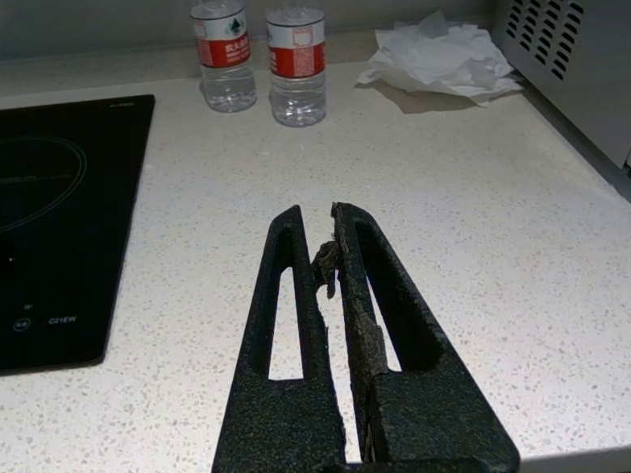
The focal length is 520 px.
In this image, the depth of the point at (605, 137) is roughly 51.0 cm.
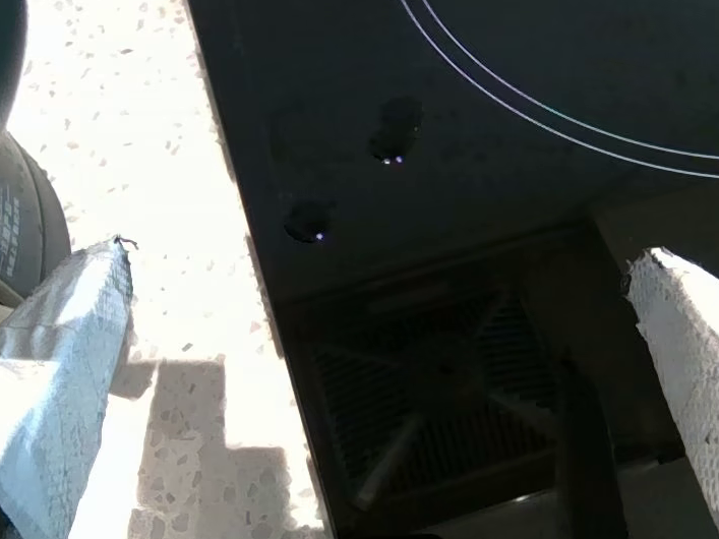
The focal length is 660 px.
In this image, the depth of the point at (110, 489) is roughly 13.7 cm.
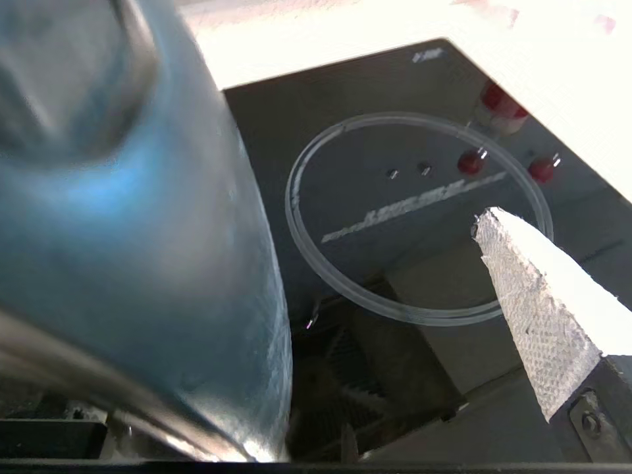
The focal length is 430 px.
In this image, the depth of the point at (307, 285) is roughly 26.9 cm.
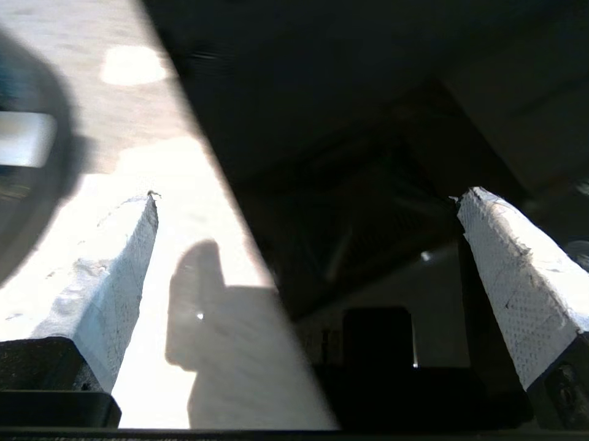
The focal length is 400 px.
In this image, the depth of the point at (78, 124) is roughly 16.6 cm.
